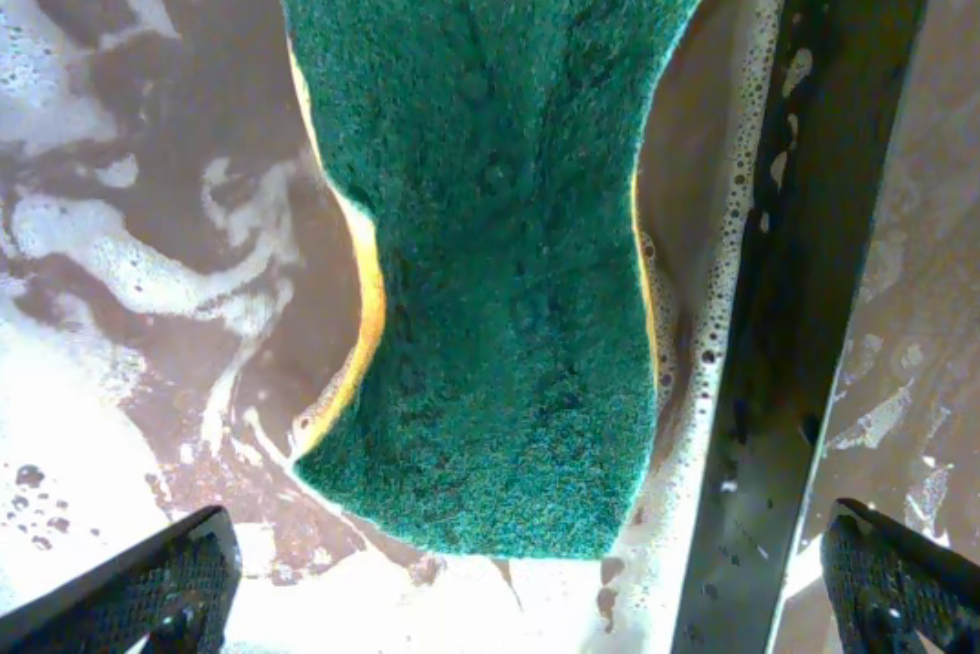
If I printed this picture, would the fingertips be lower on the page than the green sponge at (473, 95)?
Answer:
Yes
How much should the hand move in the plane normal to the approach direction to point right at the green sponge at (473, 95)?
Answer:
Left: 1 cm / up: 6 cm
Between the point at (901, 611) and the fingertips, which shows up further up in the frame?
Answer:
The fingertips
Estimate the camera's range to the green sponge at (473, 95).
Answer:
Approximately 9 cm
